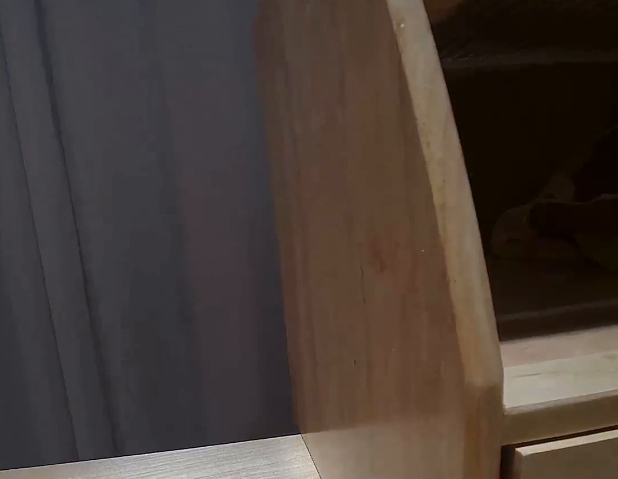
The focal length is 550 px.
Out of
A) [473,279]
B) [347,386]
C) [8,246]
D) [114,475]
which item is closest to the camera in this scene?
[473,279]

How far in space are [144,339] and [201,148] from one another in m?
0.381

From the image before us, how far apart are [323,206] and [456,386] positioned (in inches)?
6.83

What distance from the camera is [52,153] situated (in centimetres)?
97.5

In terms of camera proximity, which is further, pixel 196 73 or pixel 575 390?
pixel 196 73

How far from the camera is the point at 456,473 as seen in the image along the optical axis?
0.627 ft

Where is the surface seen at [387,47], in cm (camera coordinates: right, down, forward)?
(3.0, -7.1, 21.9)

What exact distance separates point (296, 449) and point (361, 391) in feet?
0.761

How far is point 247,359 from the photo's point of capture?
1074mm

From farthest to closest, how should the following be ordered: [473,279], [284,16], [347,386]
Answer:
1. [284,16]
2. [347,386]
3. [473,279]

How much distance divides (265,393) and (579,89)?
802 mm

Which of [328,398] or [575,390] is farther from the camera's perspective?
[328,398]

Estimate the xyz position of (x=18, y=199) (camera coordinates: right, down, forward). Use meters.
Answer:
(-0.530, -0.093, 0.965)

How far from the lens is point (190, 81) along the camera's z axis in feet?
3.391

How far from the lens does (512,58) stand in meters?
0.441

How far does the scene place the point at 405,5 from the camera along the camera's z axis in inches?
8.41

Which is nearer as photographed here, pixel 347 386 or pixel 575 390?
pixel 575 390

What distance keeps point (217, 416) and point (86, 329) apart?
31.8 centimetres

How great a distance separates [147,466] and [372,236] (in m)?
0.350

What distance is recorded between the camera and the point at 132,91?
1.010 meters

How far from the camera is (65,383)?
3.272ft

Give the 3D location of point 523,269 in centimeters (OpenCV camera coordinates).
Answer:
(14.7, 1.8, 40.0)

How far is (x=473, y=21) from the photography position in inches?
12.32
